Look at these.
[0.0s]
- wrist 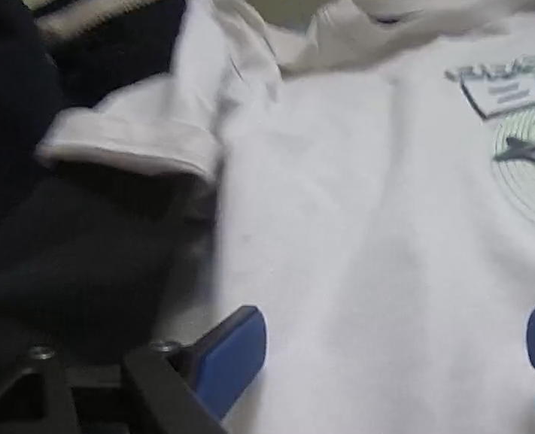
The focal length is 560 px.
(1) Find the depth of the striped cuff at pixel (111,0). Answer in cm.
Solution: 33.8 centimeters
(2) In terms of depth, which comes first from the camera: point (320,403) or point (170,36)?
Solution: Point (320,403)
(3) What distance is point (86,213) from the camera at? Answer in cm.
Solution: 21.4 centimeters
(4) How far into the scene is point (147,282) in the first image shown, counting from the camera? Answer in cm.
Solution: 20.0 centimeters
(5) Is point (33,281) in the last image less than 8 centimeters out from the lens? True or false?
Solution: False
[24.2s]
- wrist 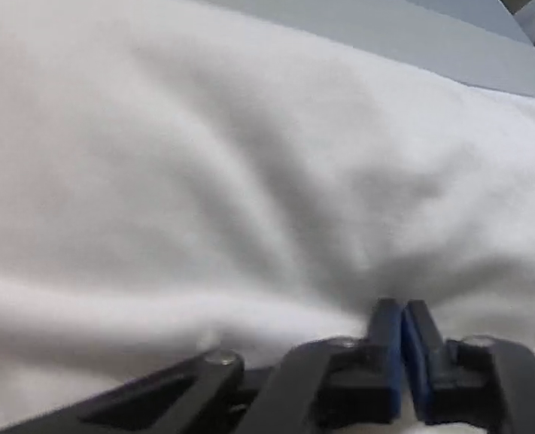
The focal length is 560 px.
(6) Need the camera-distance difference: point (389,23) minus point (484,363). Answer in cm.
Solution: 22.9 centimeters
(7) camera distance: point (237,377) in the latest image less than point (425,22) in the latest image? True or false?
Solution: True
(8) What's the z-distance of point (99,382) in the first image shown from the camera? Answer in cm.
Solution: 9.8 centimeters
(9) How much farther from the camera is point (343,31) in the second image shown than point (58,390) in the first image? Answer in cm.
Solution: 20.1 centimeters
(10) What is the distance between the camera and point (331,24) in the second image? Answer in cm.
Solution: 28.7 centimeters
